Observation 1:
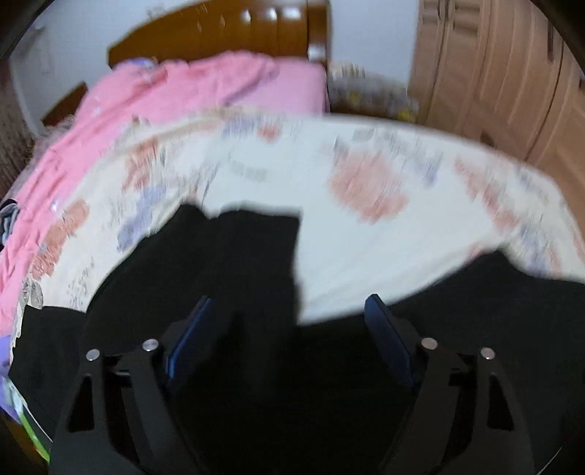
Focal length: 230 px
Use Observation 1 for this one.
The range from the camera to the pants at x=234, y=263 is 7 in.
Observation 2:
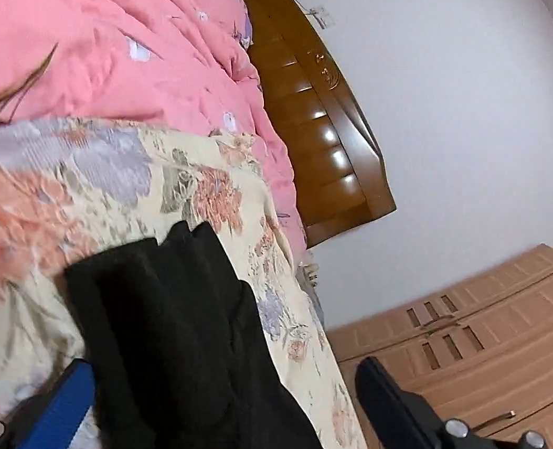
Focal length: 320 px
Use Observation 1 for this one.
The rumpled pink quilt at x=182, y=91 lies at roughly 26 in from the camera.
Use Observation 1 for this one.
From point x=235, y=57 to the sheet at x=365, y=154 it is 45 in.
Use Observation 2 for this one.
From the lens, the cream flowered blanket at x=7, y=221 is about 3 in away.
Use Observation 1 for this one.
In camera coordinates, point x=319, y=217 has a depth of 9 in.
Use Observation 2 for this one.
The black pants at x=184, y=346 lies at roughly 4 in from the camera.
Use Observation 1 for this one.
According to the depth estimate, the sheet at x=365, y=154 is 11 in from the camera.
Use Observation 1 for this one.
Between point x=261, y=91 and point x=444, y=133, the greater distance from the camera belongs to point x=444, y=133.
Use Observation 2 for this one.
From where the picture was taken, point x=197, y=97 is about 24 in away.
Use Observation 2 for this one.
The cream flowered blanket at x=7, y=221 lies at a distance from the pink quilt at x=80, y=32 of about 11 in.
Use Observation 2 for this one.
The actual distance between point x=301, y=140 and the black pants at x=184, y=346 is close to 66 in.
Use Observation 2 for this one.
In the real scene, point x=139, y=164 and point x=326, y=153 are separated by 64 in, point to point.
